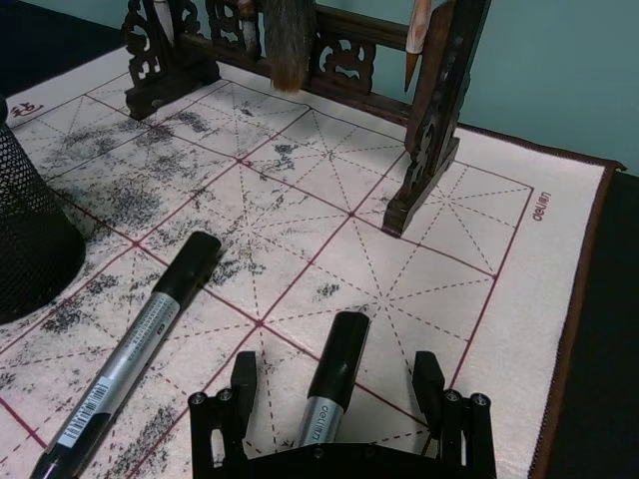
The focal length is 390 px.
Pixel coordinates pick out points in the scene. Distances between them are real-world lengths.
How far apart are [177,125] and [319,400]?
26.5 cm

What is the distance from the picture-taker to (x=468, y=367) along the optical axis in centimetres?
19.4

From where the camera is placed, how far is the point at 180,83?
0.357 meters

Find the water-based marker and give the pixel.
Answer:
(338, 351)

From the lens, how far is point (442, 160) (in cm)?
27.0

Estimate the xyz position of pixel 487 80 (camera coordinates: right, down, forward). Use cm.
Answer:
(13.8, -12.9, 31.7)

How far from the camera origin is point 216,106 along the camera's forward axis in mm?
356

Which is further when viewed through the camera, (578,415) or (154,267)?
(154,267)

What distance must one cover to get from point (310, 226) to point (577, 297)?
6.34 inches

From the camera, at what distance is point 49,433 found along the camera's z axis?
17.3cm

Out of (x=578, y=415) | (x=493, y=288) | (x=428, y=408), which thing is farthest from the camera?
(x=493, y=288)

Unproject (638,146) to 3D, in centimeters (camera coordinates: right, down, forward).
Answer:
(24.2, -7.1, 29.4)

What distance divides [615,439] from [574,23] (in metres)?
0.260

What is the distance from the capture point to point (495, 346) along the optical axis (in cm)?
20.1

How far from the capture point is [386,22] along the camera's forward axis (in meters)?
0.223

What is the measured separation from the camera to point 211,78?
1.253ft

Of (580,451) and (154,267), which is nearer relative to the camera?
(580,451)

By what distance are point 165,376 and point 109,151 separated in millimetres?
202
